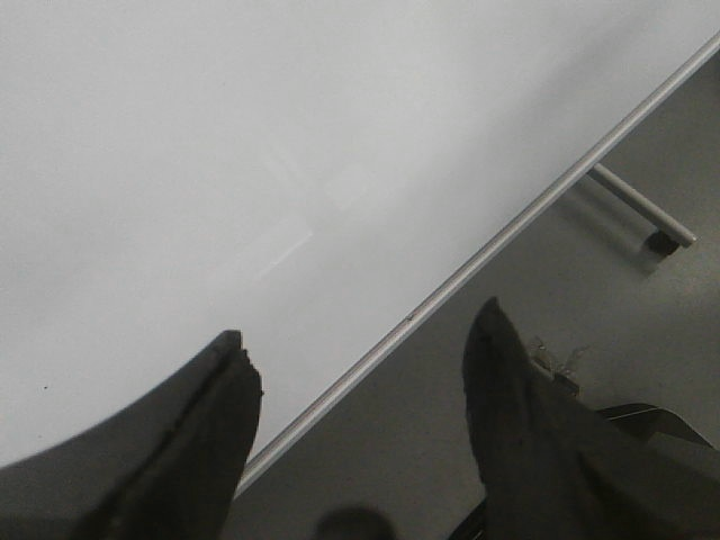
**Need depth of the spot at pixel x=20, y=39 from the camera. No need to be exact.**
10 inches

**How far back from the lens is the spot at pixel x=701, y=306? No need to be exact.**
45 inches

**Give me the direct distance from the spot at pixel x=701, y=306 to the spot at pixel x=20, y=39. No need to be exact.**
49 inches

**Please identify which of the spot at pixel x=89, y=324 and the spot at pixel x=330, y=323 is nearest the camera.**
The spot at pixel x=89, y=324

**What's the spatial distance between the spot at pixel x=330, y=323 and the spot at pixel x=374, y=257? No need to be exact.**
2 inches

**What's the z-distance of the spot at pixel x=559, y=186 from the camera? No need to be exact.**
19 inches

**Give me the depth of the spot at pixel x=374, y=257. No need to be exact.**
16 inches

